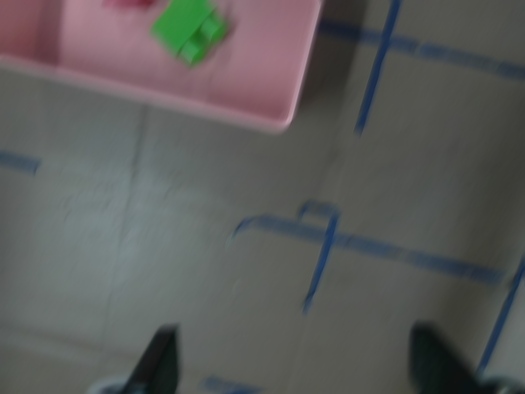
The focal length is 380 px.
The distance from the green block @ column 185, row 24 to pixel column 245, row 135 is 135 mm.
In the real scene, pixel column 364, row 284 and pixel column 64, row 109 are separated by 427 mm, point to point.
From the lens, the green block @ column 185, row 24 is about 399 mm away.
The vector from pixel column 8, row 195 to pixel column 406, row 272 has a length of 511 mm.
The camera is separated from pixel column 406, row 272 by 475 mm.
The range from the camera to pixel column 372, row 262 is 474 mm.
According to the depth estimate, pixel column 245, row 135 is 454 mm from the camera.
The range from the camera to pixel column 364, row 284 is 481 mm.
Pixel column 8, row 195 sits 483 mm from the camera.
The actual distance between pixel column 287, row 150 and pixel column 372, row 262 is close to 175 mm.
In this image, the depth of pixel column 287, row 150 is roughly 454 mm.
